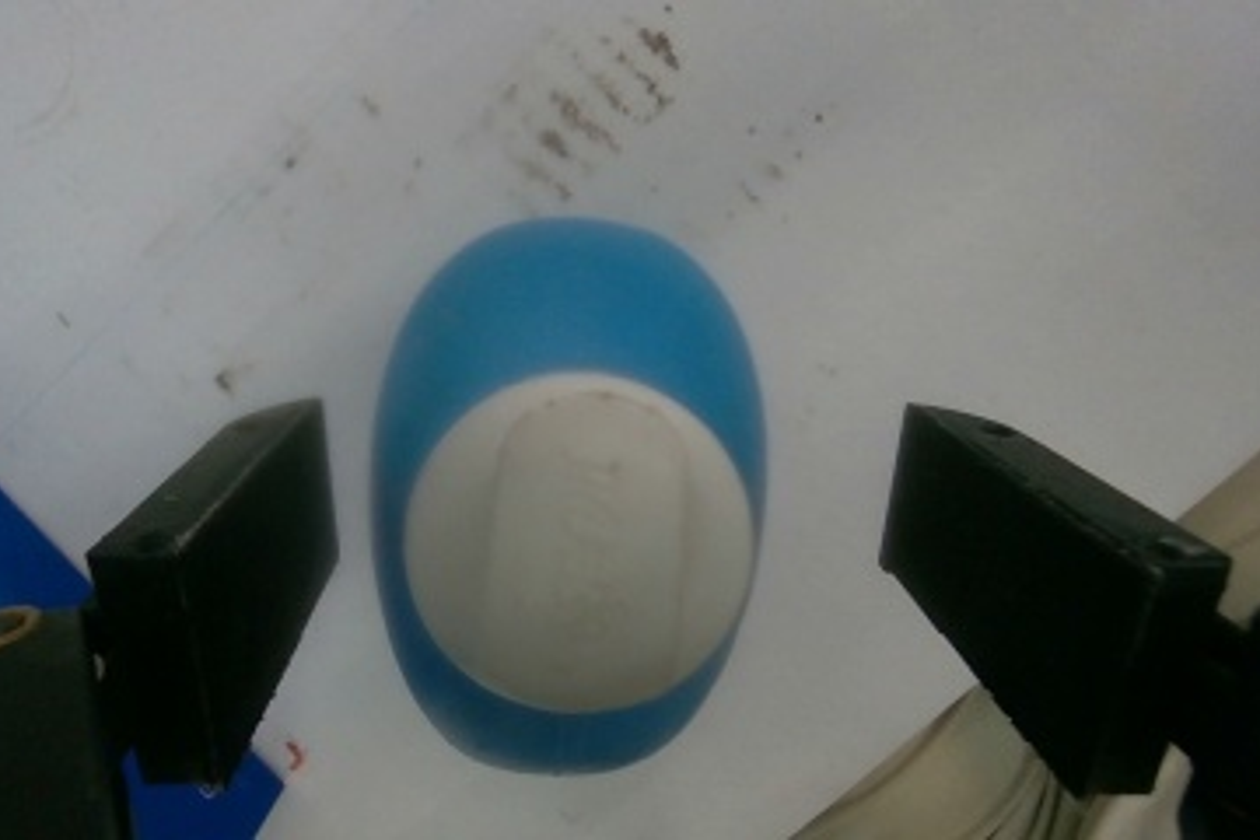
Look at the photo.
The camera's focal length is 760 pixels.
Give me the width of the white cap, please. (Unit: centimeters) About 3.1 cm.
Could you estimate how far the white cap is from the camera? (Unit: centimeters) About 6.1 cm.
